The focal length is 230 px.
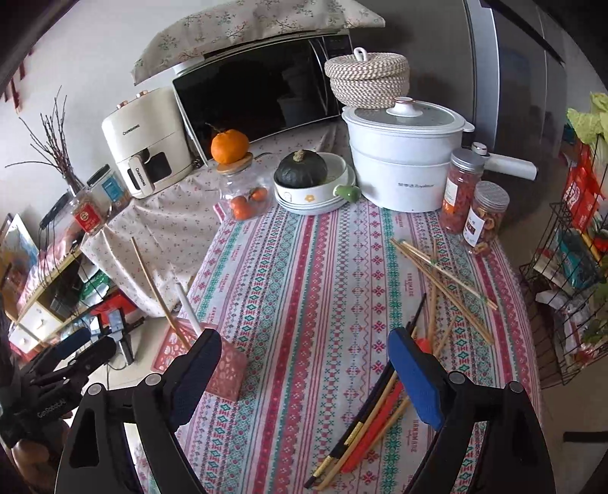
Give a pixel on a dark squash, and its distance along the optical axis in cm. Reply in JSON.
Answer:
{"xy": [304, 171], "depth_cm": 41.1}

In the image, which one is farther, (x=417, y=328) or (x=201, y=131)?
(x=201, y=131)

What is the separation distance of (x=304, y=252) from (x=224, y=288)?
15.5 cm

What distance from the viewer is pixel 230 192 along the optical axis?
1.537ft

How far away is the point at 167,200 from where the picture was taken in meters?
0.57

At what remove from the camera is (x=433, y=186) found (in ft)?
1.13

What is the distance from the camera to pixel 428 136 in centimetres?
27.2

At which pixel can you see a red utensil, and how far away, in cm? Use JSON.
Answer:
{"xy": [372, 429], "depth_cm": 20.8}

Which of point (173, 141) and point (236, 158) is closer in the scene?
point (236, 158)

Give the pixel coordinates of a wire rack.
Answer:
(570, 289)

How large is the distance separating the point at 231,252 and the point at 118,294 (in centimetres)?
72.7

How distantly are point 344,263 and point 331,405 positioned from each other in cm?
21.9

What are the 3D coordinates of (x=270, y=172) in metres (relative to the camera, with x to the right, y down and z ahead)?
(-0.079, -0.214, 0.494)

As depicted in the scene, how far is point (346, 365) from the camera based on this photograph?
0.28m

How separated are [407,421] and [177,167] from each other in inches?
29.06

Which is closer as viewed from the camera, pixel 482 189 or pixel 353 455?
pixel 353 455

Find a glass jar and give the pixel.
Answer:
(243, 193)

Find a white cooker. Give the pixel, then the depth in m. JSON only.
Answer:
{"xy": [403, 159], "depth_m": 0.319}

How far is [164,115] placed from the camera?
1.438 ft

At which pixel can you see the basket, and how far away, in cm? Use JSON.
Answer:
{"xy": [228, 372], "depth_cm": 25.8}

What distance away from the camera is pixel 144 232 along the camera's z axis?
0.59 metres

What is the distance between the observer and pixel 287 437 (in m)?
0.23

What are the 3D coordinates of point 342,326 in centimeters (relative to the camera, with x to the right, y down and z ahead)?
(5.0, 8.0, 31.2)
